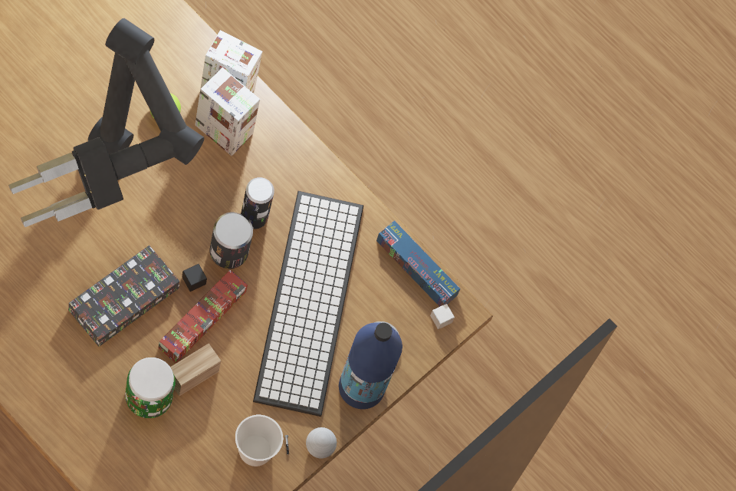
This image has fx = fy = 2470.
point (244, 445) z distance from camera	14.9 ft
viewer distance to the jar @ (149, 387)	14.6 ft
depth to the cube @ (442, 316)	15.3 ft
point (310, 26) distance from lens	18.9 ft
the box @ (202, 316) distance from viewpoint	15.1 ft
